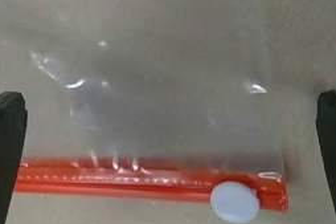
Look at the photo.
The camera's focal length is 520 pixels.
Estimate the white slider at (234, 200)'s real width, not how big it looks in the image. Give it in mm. Approximately 15 mm.
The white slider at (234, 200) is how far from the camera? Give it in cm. I'd say 16.7 cm.
